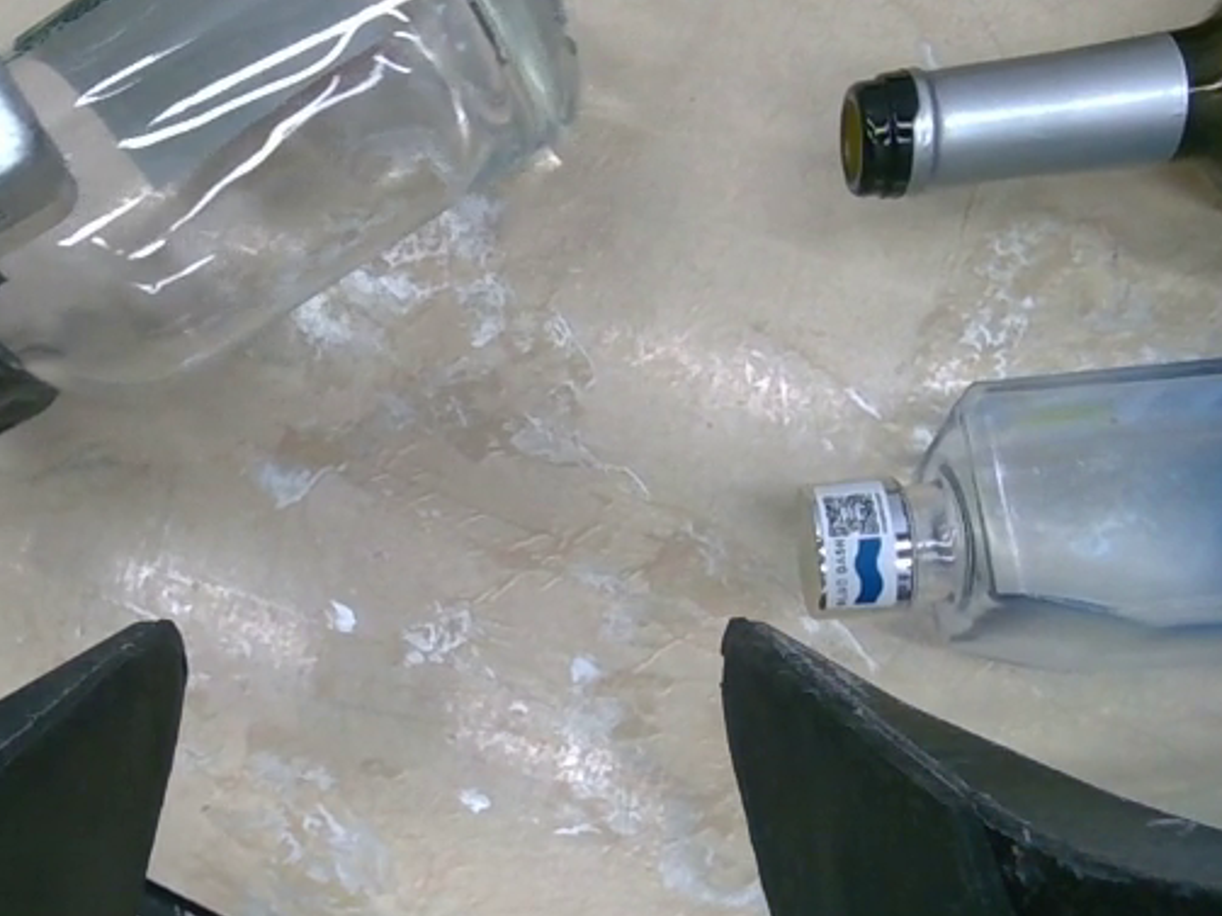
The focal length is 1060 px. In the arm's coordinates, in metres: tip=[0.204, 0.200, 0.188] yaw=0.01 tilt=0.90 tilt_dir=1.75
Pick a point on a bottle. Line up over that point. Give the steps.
Bottle: at (1206, 509)
Going straight down, the gripper lands at: (569, 646)
Error right in the picture: about 0.142 m
Error up in the picture: about 0.034 m
Picture right, in the arm's axes = (cos(yaw), sin(yaw)) = (cos(0.01), sin(0.01)) = (1.000, 0.010)
Picture up, in the arm's axes = (-sin(yaw), cos(yaw)) = (-0.010, 1.000)
Move = error right * picture right + error up * picture up = 0.142 * (1.000, 0.010) + 0.034 * (-0.010, 1.000) = (0.142, 0.035) m
Target = tip + move = (0.204, 0.200) + (0.142, 0.035) = (0.346, 0.235) m
Length of the move = sqrt(0.142^2 + 0.035^2) = 0.146 m
Lined up before moving (within 0.02 m)? 0.146 >= 0.02, so no
